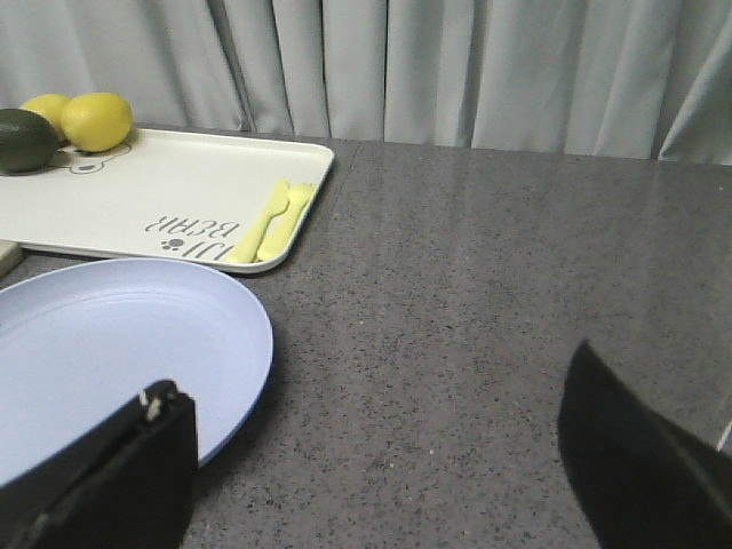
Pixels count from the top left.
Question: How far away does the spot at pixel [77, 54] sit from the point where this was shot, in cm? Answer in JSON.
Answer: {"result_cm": 73.9}

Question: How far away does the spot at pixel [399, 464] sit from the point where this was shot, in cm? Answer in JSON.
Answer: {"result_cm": 32.7}

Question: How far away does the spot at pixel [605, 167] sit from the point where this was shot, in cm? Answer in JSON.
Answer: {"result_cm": 67.2}

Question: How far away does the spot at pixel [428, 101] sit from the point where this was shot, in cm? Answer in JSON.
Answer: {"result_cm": 70.5}

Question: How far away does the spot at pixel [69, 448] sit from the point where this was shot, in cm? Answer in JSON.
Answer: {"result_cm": 8.7}

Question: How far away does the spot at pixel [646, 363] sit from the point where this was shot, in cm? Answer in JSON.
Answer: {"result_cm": 39.9}

